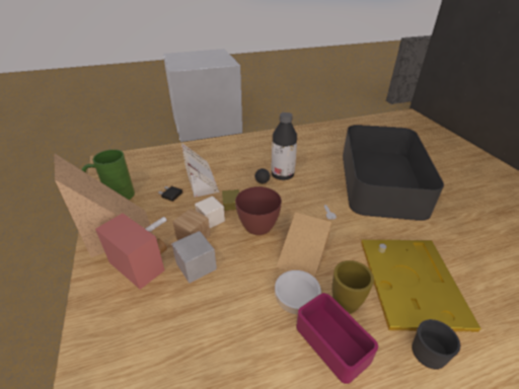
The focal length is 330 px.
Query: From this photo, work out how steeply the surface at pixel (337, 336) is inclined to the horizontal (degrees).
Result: 0 degrees
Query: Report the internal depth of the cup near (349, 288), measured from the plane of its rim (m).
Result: 0.071 meters
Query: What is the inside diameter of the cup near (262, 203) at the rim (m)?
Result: 0.091 meters
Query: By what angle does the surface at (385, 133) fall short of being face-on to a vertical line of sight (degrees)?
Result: 90 degrees
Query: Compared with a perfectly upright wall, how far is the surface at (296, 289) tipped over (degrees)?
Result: 90 degrees
